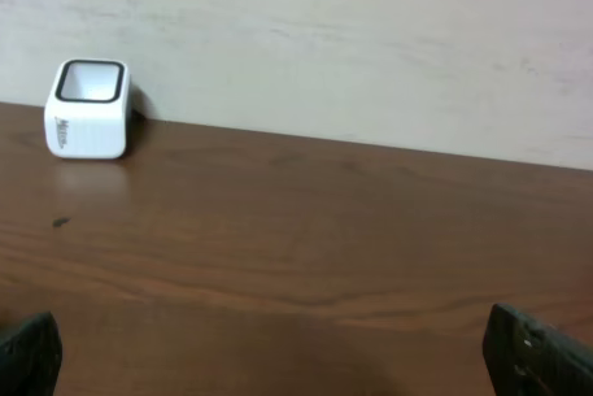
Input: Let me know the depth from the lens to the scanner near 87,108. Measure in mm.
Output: 458 mm
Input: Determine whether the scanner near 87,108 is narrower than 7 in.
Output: yes
